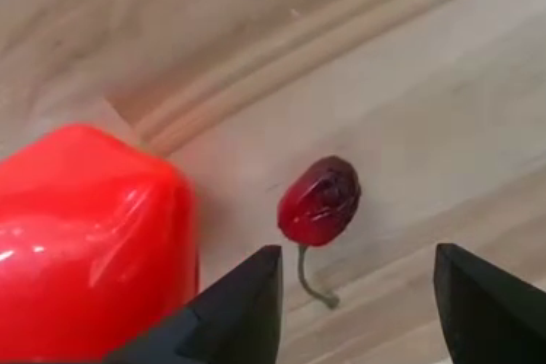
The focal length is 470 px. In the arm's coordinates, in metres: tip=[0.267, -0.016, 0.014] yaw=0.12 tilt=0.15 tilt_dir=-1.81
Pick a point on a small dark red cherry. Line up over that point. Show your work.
Small dark red cherry: at (319, 201)
Where the gripper would land: (362, 203)
Offset right in the picture ≈ -0.011 m
Offset up in the picture ≈ 0.010 m
Picture right, in the arm's axes = (cos(yaw), sin(yaw)) = (cos(0.12), sin(0.12)) = (0.993, 0.120)
Picture up, in the arm's axes = (-sin(yaw), cos(yaw)) = (-0.120, 0.993)
Move = offset right × picture right + offset up × picture up = -0.011 × (0.993, 0.120) + 0.010 × (-0.120, 0.993) = (-0.012, 0.009) m
New position = tip + move = (0.267, -0.016) + (-0.012, 0.009) = (0.255, -0.007) m
Length of the move = √((-0.012)² + 0.009²) = 0.015 m
Lined up already (within 0.02 m)? 0.015 < 0.02, so yes
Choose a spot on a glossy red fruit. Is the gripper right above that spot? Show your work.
Glossy red fruit: at (42, 262)
Where the gripper would land: (362, 203)
Offset right in the picture ≈ -0.060 m
Offset up in the picture ≈ 0.015 m, after correcting for the viewing angle (in raw pixels, the point is below the landing spot)
Picture right, in the arm's axes = (cos(yaw), sin(yaw)) = (cos(0.12), sin(0.12)) = (0.993, 0.120)
Picture up, in the arm's axes = (-sin(yaw), cos(yaw)) = (-0.120, 0.993)
Move = offset right × picture right + offset up × picture up = -0.060 × (0.993, 0.120) + 0.015 × (-0.120, 0.993) = (-0.061, 0.008) m
New position = tip + move = (0.267, -0.016) + (-0.061, 0.008) = (0.206, -0.008) m
Length of the move = √((-0.061)² + 0.008²) = 0.062 m
Lined up (within 0.02 m)? 0.062 ≥ 0.02, so no
